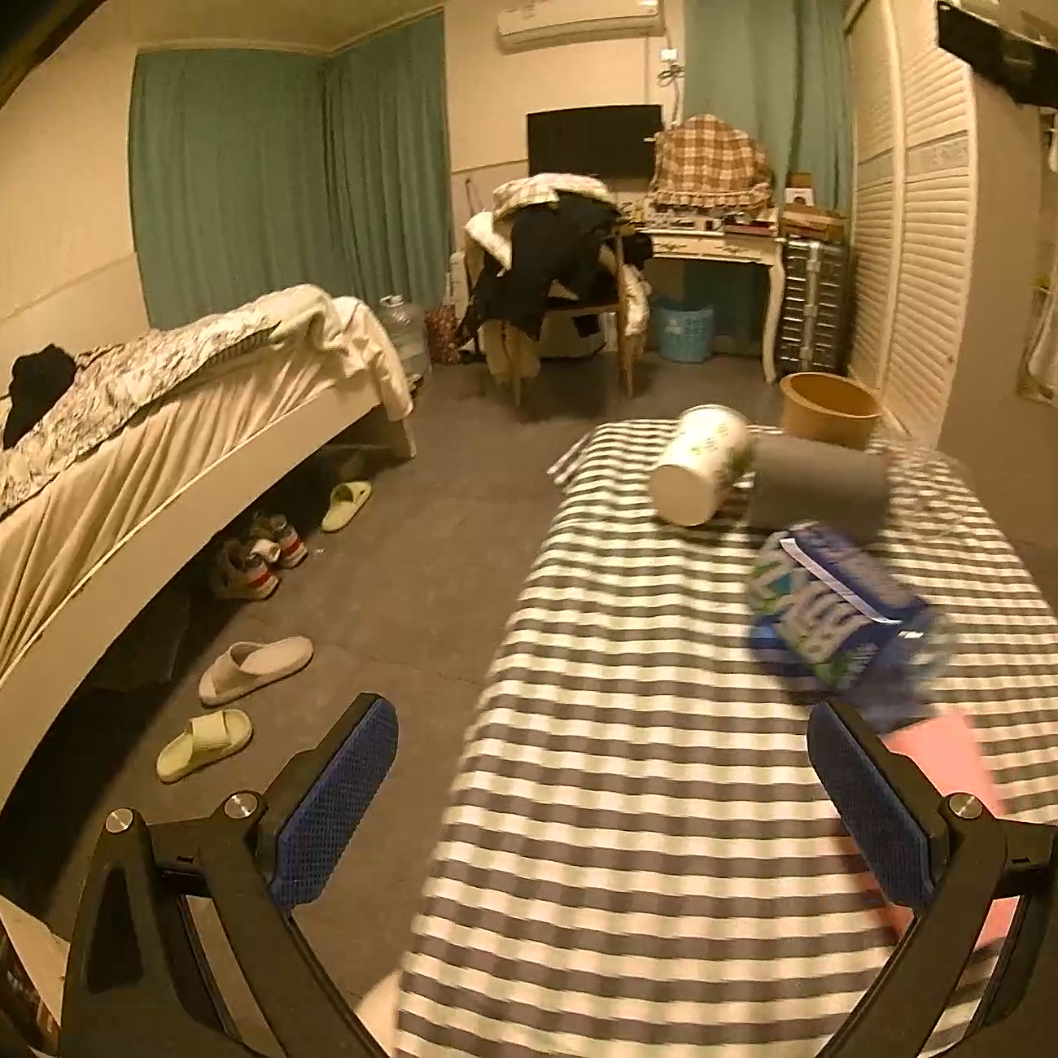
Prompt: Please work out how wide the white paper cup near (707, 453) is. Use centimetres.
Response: 5.6 centimetres

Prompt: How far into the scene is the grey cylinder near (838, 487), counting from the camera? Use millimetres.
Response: 315 millimetres

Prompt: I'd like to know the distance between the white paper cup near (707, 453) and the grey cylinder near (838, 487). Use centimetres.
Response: 9.7 centimetres

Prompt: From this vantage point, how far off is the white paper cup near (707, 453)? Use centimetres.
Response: 34.9 centimetres

